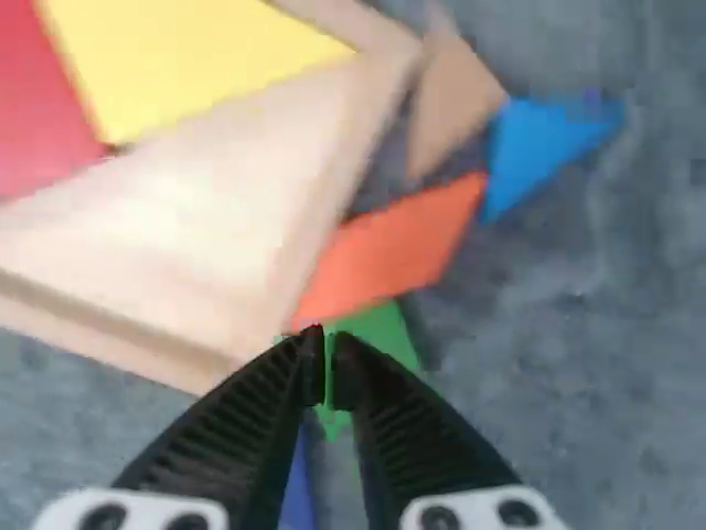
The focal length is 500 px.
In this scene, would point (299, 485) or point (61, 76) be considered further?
point (299, 485)

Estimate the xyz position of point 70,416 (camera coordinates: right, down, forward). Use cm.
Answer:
(-9.4, 5.3, 17.1)

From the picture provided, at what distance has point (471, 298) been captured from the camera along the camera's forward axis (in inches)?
6.31

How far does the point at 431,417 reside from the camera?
9.7cm

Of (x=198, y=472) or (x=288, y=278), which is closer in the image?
(x=198, y=472)

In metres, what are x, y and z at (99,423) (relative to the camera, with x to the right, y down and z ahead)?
(-0.084, 0.056, 0.172)

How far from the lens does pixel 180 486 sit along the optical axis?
78 millimetres

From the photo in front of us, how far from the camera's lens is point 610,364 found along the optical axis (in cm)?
16.8

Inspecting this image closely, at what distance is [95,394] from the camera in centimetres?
16.9

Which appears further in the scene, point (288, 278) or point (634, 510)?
point (634, 510)

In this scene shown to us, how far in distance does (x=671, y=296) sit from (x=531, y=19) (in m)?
0.097

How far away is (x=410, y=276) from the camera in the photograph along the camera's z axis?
0.155 metres

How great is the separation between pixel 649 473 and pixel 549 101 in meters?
0.138

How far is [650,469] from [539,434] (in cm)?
4.5

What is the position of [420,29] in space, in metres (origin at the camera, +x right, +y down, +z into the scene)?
(0.020, -0.063, 0.137)

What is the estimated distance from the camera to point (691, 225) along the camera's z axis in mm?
154

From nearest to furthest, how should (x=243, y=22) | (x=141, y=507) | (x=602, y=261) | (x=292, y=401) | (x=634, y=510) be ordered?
1. (x=141, y=507)
2. (x=292, y=401)
3. (x=243, y=22)
4. (x=602, y=261)
5. (x=634, y=510)

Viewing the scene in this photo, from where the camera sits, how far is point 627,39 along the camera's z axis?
0.139m

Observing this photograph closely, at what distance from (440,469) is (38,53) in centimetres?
14.1

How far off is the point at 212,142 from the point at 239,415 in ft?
0.261

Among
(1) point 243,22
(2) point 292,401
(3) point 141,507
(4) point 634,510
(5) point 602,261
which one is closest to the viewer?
(3) point 141,507

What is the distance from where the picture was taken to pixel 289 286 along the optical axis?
154 millimetres

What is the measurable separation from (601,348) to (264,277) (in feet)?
0.370
